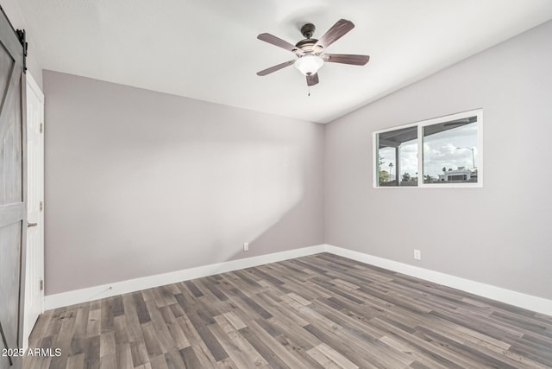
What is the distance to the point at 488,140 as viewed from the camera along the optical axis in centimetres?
309

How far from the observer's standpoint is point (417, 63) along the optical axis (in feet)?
10.8

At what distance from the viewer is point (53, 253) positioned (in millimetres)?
2820

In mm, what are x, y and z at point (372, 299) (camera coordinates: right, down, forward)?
(1120, 1336, 3008)

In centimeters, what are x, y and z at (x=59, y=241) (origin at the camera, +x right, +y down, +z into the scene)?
(-238, 63, 285)

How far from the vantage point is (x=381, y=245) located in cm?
419

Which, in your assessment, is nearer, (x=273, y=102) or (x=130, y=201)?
(x=130, y=201)

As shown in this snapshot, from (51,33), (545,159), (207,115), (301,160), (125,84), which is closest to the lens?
(51,33)

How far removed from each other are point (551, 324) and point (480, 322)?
641 mm

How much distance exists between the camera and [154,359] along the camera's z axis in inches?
77.2

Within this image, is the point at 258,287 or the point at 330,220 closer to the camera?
the point at 258,287

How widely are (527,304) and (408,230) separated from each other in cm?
143

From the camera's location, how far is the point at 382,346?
2115mm

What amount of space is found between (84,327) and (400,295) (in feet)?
11.1

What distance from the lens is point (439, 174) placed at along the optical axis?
357 centimetres

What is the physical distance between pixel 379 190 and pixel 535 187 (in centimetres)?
183

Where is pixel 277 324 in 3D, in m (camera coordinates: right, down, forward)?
(0.01, 1.34, 2.47)

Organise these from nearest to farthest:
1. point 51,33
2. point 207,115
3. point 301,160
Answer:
point 51,33 → point 207,115 → point 301,160

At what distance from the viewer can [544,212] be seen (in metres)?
2.71

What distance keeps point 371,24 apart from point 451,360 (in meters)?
2.97

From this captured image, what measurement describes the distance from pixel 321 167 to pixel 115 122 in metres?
3.60

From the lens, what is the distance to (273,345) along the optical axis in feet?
7.04

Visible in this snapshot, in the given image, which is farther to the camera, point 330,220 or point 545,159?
point 330,220
